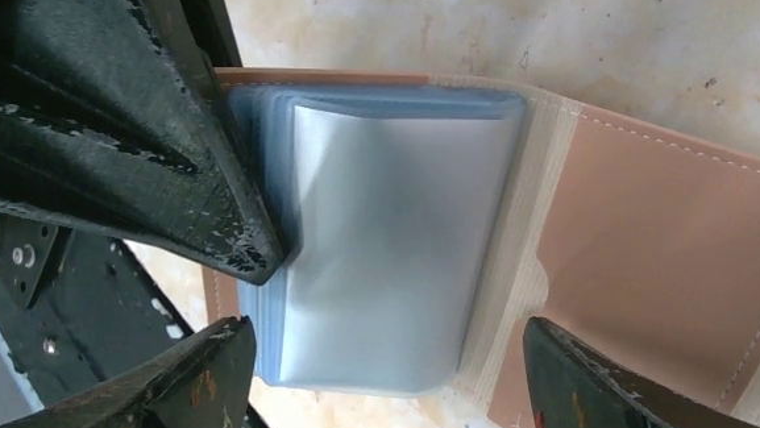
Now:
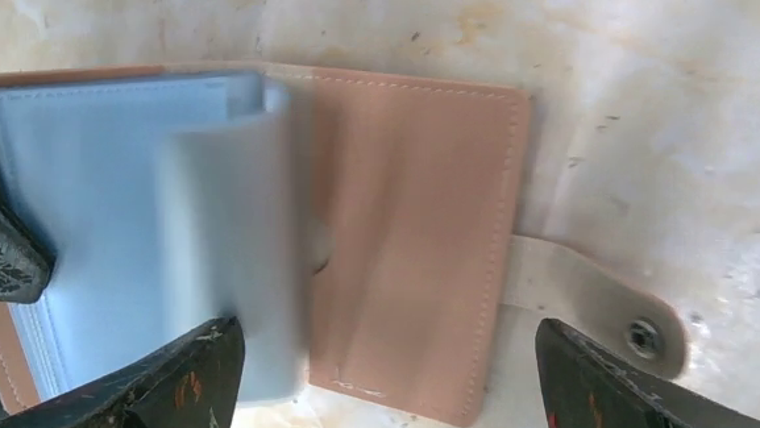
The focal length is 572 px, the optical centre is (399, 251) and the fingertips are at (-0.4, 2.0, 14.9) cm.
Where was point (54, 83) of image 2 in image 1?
[334, 85]
